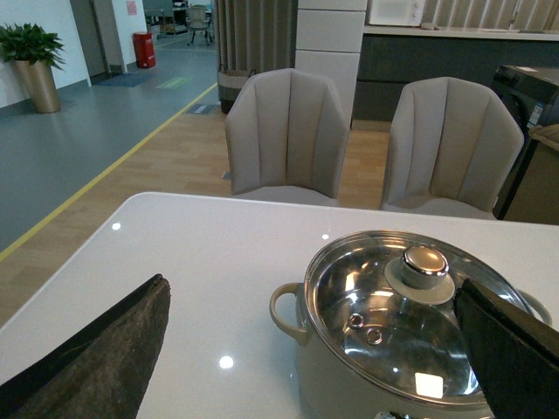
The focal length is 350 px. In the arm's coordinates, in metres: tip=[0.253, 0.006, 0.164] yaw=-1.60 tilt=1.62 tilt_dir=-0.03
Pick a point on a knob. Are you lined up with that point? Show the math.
Knob: at (425, 266)
Spot straight below the gripper: below the image
Offset right in the image ~ 0.139 m
Offset up in the image ~ 0.199 m
Image right, in the arm's axes = (cos(yaw), sin(yaw)) = (cos(-1.60), sin(-1.60)) = (-0.029, -1.000)
Image up, in the arm's axes = (-sin(yaw), cos(yaw)) = (1.000, -0.029)
Move = offset right * image right + offset up * image up = 0.139 * (-0.029, -1.000) + 0.199 * (1.000, -0.029) = (0.195, -0.145) m
New position = tip + move = (0.253, 0.006) + (0.195, -0.145) = (0.448, -0.139) m
Distance to move = sqrt(0.195**2 + (-0.145)**2) = 0.243 m
Lined up (within 0.02 m)? 0.243 >= 0.02, so no
